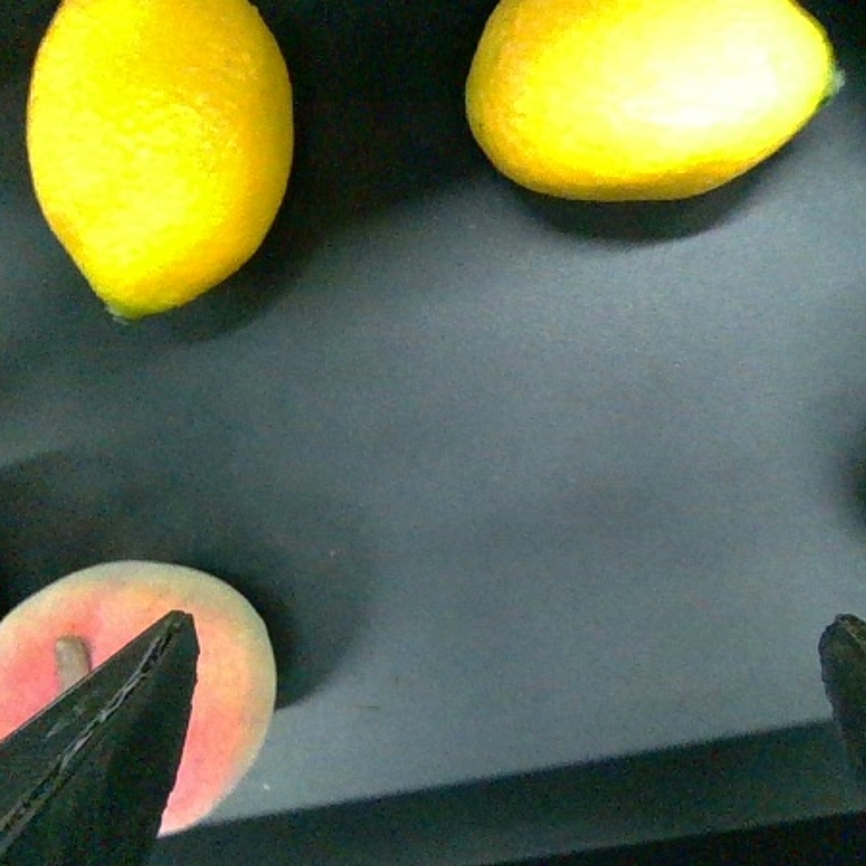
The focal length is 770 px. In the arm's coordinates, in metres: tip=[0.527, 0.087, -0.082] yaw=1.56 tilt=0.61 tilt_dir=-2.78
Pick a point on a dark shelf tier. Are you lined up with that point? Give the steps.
Dark shelf tier: at (557, 483)
Spot straight below the gripper: (570, 565)
Offset right in the image ≈ -0.003 m
Offset up in the image ≈ 0.023 m
Image right, in the arm's axes = (cos(yaw), sin(yaw)) = (cos(1.56), sin(1.56)) = (0.011, 1.000)
Image up, in the arm's axes = (-sin(yaw), cos(yaw)) = (-1.000, 0.011)
Move = offset right × image right + offset up × image up = -0.003 × (0.011, 1.000) + 0.023 × (-1.000, 0.011) = (-0.023, -0.003) m
New position = tip + move = (0.527, 0.087) + (-0.023, -0.003) = (0.504, 0.084) m
Length of the move = √((-0.023)² + (-0.003)²) = 0.023 m
Lined up (within 0.02 m)? 0.023 ≥ 0.02, so no
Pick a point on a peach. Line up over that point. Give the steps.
Peach: at (218, 689)
Spot straight below the gripper: (570, 565)
Offset right in the image ≈ -0.091 m
Offset up in the image ≈ -0.035 m
Image right, in the arm's axes = (cos(yaw), sin(yaw)) = (cos(1.56), sin(1.56)) = (0.011, 1.000)
Image up, in the arm's axes = (-sin(yaw), cos(yaw)) = (-1.000, 0.011)
Move = offset right × image right + offset up × image up = -0.091 × (0.011, 1.000) + (-0.035) × (-1.000, 0.011) = (0.034, -0.091) m
New position = tip + move = (0.527, 0.087) + (0.034, -0.091) = (0.561, -0.004) m
Length of the move = √(0.034² + (-0.091)²) = 0.097 m
Already lined up (within 0.02 m)? 0.097 ≥ 0.02, so no
